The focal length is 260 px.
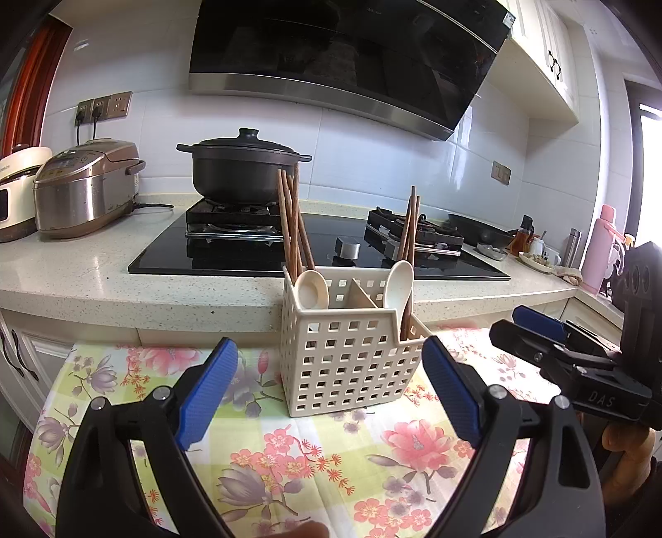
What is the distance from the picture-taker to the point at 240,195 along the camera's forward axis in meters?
0.439

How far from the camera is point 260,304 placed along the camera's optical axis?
276 mm

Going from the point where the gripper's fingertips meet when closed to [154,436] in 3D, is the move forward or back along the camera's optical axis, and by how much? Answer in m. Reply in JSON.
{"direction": "back", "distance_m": 0.083}

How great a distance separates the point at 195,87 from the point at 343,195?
0.625 m

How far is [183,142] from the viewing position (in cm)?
63.7

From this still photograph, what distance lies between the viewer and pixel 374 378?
0.247 meters

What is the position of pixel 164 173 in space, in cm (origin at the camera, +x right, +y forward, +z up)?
(-53.8, 65.6, 32.2)

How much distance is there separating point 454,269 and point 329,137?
0.586m

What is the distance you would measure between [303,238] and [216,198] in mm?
292

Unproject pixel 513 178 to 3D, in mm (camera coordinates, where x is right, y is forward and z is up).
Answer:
(1031, 1084, 526)

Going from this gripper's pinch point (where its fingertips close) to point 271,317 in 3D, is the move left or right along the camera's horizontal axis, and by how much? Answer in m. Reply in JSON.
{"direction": "left", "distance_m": 0.066}

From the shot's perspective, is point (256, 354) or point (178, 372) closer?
point (178, 372)

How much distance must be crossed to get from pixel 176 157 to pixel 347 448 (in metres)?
0.865

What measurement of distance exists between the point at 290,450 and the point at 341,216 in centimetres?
78.6

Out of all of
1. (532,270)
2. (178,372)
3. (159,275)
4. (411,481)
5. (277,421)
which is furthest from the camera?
(532,270)

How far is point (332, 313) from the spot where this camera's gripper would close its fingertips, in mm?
63

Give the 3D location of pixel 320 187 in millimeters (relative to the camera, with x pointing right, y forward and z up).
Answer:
(-31, 843, 291)

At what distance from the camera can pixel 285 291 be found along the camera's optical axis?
25.0cm

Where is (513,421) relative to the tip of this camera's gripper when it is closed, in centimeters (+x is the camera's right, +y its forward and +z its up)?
(5.4, -8.0, -0.9)

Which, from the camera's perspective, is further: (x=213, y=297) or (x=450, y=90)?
(x=450, y=90)

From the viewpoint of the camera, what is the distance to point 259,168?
0.420 metres

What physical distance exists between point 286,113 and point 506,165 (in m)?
1.140

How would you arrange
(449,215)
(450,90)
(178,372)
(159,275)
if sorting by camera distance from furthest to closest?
(449,215)
(450,90)
(159,275)
(178,372)

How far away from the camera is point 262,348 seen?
0.326 m

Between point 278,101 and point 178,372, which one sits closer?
point 178,372

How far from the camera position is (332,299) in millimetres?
279

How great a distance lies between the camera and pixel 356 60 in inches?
21.08
